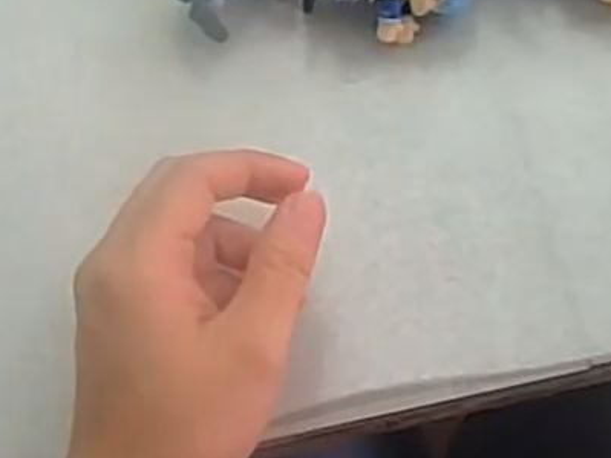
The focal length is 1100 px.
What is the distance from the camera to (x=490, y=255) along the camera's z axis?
1.260 feet

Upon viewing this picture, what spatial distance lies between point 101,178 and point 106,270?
85 millimetres

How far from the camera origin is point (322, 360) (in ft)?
1.191

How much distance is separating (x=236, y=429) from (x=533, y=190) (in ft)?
0.472

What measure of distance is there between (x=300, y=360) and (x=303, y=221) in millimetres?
51

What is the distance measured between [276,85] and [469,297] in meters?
0.107

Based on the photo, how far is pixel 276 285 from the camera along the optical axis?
328mm

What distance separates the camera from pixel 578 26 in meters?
0.418

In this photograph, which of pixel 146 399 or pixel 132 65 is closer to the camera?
pixel 146 399

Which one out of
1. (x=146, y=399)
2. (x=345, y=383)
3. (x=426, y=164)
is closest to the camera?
(x=146, y=399)

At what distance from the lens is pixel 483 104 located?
0.405 metres

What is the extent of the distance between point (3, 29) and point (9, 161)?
5.6cm

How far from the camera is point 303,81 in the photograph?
41.1 centimetres

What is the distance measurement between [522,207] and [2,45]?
0.653 feet

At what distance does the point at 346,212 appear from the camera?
0.389m

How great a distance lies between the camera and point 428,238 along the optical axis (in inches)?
15.19

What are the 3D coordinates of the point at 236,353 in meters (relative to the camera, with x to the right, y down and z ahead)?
(-0.020, 0.036, 0.318)

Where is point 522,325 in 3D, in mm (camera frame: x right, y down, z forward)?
(74, 33, 373)

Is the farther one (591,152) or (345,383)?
(591,152)

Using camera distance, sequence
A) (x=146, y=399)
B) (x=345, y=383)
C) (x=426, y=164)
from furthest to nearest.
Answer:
(x=426, y=164), (x=345, y=383), (x=146, y=399)

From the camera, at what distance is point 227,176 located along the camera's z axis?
0.339m

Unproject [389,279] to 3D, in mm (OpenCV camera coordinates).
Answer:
(29, 17, 379)

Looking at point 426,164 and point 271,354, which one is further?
point 426,164
